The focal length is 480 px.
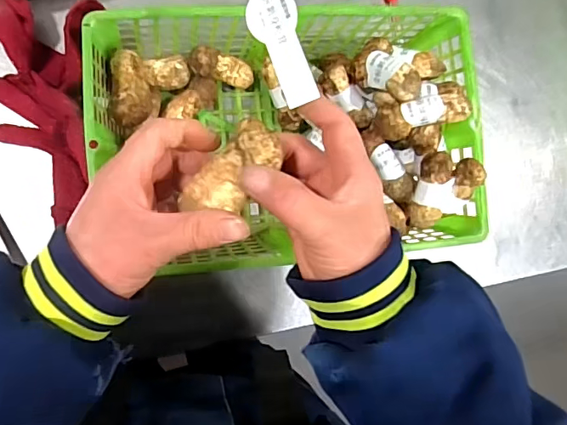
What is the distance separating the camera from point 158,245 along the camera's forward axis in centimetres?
25.0

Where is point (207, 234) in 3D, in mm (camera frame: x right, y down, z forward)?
(-42, 11, 256)

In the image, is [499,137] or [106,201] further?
[499,137]

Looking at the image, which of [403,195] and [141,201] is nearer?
[141,201]

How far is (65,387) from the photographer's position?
0.228 metres

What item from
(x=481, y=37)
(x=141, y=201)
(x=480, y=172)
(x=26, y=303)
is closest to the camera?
(x=26, y=303)

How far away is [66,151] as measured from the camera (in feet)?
1.441

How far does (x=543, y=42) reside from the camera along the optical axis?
57.5 centimetres

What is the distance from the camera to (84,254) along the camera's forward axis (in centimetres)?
23.7

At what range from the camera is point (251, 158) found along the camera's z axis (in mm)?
266

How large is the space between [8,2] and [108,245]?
0.295 metres

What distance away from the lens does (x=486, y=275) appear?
609 millimetres

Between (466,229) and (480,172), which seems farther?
(466,229)

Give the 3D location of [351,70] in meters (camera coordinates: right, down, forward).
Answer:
(0.063, -0.135, 0.455)

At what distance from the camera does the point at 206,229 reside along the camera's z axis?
10.06 inches

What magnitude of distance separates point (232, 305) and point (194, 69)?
0.243 metres

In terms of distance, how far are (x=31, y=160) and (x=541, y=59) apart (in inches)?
23.15

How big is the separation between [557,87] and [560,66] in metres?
0.025

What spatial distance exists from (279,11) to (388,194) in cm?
21.4

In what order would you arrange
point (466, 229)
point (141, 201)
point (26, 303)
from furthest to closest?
1. point (466, 229)
2. point (141, 201)
3. point (26, 303)

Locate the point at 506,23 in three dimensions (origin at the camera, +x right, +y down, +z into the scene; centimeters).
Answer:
(25.3, -21.9, 56.5)

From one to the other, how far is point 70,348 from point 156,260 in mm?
59

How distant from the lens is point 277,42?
298 mm
